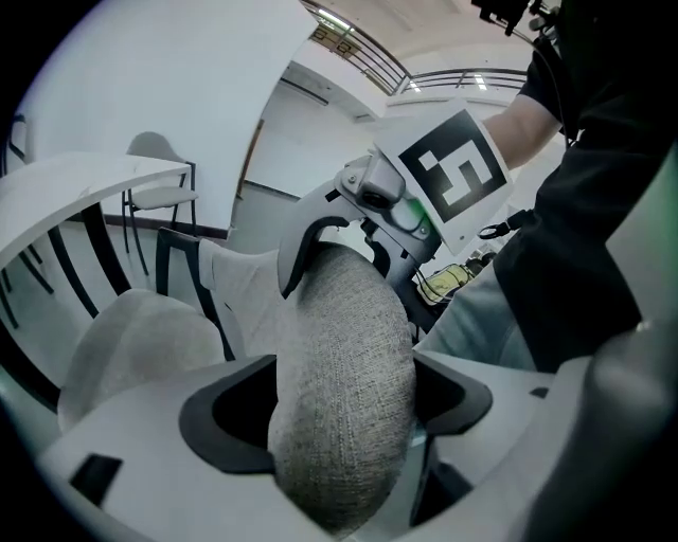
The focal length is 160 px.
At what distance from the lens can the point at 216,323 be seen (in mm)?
361

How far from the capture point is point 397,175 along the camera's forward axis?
0.343 ft

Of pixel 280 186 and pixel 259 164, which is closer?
pixel 259 164

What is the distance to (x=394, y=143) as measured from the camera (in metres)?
0.095

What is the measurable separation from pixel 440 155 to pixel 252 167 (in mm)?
4332

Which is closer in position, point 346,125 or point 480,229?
point 480,229

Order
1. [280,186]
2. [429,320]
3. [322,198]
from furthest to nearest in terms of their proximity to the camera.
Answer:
[280,186] > [429,320] > [322,198]

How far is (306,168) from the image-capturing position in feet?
11.798

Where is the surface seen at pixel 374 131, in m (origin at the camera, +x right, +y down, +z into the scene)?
(0.902, -3.831, 3.445)

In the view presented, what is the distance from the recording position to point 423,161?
96 millimetres

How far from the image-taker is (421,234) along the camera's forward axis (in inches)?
5.17

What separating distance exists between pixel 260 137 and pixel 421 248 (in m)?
4.272

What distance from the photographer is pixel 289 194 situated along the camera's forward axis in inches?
153.67

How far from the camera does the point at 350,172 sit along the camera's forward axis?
0.120 meters

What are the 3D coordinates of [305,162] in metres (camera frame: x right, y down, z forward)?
(-0.888, -2.759, 3.471)

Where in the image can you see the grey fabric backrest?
(344, 360)

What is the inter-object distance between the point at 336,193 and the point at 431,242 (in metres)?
0.098
